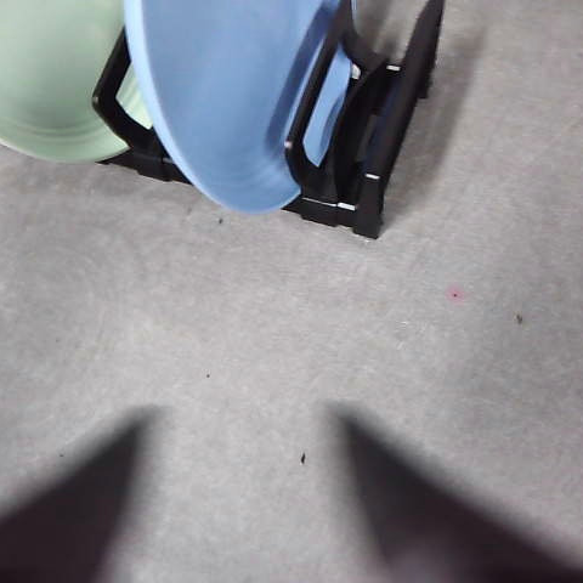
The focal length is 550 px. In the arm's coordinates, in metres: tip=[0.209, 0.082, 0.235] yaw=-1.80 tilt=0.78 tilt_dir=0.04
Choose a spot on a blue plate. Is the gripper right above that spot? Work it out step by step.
Blue plate: at (225, 85)
Spot straight below the gripper: (332, 471)
Gap right in the image ≈ -0.035 m
Gap up in the image ≈ 0.187 m
Image right, in the arm's axes = (cos(yaw), sin(yaw)) = (cos(-1.80), sin(-1.80)) = (-0.227, -0.974)
Image up, in the arm's axes = (-sin(yaw), cos(yaw)) = (0.974, -0.227)
Move = gap right * image right + gap up * image up = -0.035 * (-0.227, -0.974) + 0.187 * (0.974, -0.227) = (0.190, -0.008) m
Goal = tip + move = (0.209, 0.082) + (0.190, -0.008) = (0.399, 0.074) m
Distance to move = sqrt(0.190^2 + (-0.008)^2) = 0.190 m
Lined up (within 0.02 m)? 0.190 >= 0.02, so no
